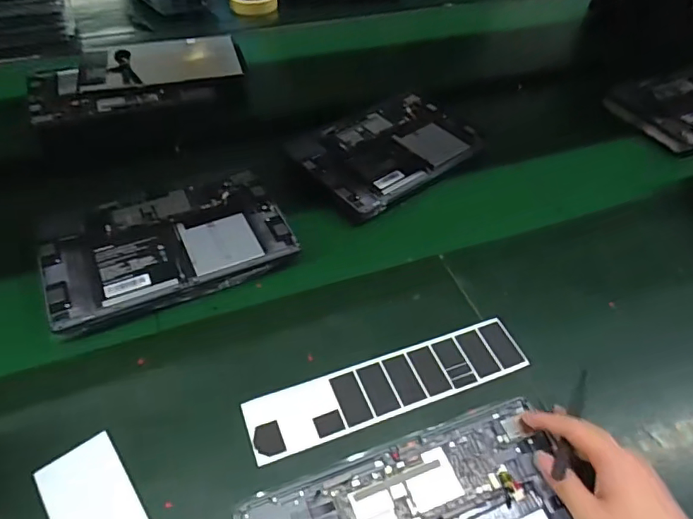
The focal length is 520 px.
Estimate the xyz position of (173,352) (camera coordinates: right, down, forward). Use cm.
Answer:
(-16.1, 8.7, 48.3)

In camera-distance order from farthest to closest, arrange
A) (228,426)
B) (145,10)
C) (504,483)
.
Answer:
(145,10), (228,426), (504,483)

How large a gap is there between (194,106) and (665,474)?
27.71 inches

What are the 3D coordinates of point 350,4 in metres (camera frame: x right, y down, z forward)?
(0.008, -0.524, 1.063)

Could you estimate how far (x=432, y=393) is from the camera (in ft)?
1.556

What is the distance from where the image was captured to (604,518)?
1.176 feet

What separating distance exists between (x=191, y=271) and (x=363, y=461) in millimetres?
260

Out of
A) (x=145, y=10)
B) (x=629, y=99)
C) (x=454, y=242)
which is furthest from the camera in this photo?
(x=145, y=10)

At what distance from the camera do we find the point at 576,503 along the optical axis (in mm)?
375

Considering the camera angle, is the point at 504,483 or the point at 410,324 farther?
the point at 410,324

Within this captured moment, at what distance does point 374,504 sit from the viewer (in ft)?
1.265

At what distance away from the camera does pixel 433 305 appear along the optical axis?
1.774 feet

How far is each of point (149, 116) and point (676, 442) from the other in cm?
71.9

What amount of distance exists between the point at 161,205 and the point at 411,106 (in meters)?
0.386

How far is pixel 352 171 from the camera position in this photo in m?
0.650

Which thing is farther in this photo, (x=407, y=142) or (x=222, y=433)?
(x=407, y=142)

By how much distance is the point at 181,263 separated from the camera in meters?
0.539

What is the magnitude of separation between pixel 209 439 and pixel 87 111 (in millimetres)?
516

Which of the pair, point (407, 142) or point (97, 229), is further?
point (407, 142)

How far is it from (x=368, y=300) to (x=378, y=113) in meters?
0.321

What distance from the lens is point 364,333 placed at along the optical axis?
511 millimetres

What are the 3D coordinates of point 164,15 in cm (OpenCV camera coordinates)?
(-34.1, -45.9, 97.1)

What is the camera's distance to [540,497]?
400 millimetres
